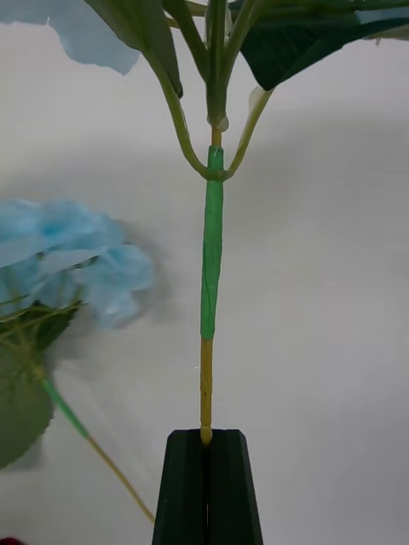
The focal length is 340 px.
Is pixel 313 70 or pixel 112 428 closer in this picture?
pixel 313 70

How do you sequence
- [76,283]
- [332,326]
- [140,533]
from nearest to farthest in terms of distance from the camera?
[76,283] < [332,326] < [140,533]

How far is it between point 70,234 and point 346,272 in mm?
167

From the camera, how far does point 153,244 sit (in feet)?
0.741

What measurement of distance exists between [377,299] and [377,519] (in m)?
0.147

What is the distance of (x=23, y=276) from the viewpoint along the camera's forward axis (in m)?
0.175

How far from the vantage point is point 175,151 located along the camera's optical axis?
221mm

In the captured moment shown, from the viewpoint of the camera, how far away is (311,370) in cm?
21.9

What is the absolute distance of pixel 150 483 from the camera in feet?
0.771

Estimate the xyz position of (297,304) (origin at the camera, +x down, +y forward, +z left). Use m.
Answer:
(0.020, 0.218, -0.063)

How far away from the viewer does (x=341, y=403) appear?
21.8cm

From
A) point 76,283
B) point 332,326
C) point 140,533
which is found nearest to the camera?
point 76,283

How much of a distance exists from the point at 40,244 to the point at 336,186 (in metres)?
0.177

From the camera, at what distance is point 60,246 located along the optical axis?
6.82 inches

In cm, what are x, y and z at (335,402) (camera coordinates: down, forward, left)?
(8.5, 21.8, -8.9)

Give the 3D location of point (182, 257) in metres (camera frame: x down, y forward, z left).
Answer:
(-0.011, 0.224, 0.012)

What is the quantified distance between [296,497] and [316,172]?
0.217m

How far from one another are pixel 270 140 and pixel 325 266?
0.088 m

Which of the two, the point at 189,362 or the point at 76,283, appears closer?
the point at 76,283

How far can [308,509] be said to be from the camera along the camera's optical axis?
0.734 feet

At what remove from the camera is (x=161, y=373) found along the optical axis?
0.754ft

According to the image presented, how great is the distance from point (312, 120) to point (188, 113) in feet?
0.260
